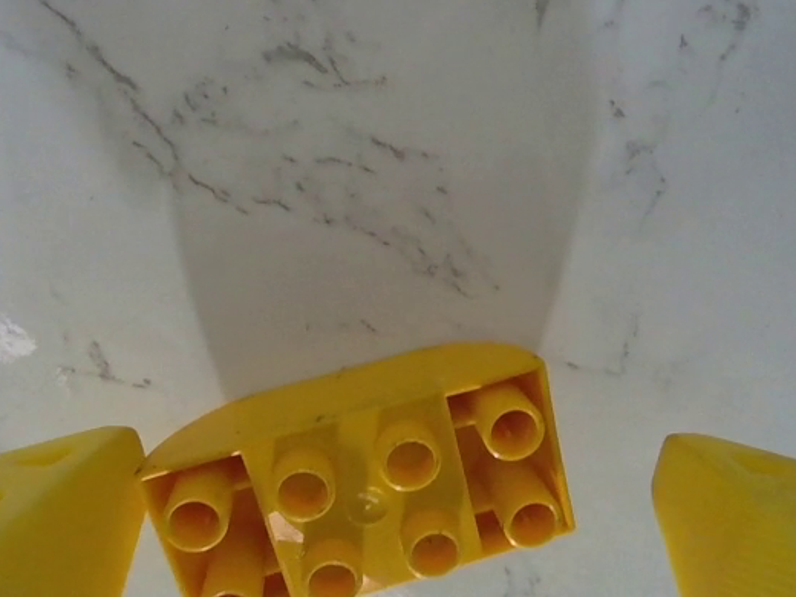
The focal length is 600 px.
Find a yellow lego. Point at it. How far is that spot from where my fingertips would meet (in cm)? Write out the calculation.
Where the fingertips would meet: pixel (400, 462), depth ≈ 9.5 cm
Yellow lego: pixel (323, 492), depth ≈ 8.7 cm
Forward = object depth - fingertip depth = 8.7 - 9.5 = -0.8 cm
Right of the fingertips ≈ -1.1 cm
Down from the fingertips ≈ 0.2 cm
Total distance = √(forward² + right² + down²) = √((-0.8)² + (-1.1)² + 0.2²) = 1.4 cm
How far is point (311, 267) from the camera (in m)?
0.10
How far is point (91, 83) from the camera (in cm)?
9.3
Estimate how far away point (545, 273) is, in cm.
10.9
